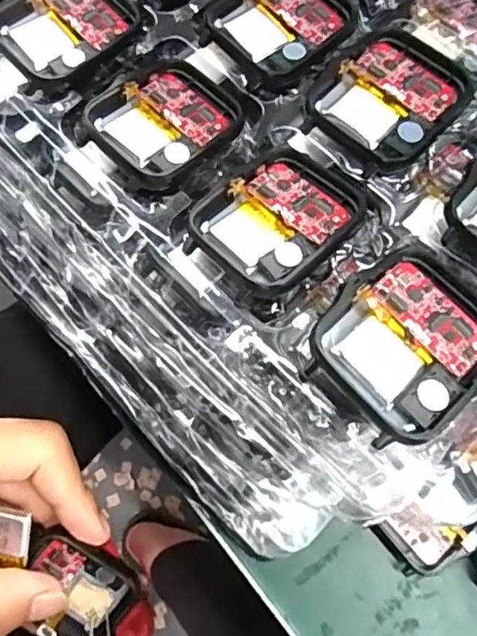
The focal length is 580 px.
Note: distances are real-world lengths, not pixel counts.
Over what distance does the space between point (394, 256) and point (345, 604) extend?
16.5cm

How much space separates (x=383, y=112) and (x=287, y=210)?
0.043 meters

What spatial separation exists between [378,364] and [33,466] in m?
0.125

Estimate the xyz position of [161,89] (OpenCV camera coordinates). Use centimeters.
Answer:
(-2.5, -7.4, 17.5)

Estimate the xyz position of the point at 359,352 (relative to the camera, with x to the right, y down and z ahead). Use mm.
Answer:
(30, 7, 153)

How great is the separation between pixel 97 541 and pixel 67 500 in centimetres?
2.1

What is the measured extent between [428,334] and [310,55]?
92 millimetres

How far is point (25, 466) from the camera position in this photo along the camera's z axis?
0.205 metres

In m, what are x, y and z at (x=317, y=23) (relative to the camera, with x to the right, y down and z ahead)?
(0.026, -0.098, 0.181)

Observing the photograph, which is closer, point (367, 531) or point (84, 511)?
point (84, 511)

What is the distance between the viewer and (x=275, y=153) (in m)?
0.172

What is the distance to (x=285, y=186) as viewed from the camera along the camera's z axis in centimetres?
16.9

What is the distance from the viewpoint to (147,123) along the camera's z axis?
0.171 m

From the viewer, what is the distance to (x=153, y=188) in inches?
6.46

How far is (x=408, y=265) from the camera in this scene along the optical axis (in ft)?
0.520

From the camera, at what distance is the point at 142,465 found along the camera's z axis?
3.100 feet

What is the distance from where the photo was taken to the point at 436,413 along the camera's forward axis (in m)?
0.147

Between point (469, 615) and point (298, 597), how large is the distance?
0.067 metres

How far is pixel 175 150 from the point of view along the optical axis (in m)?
0.168
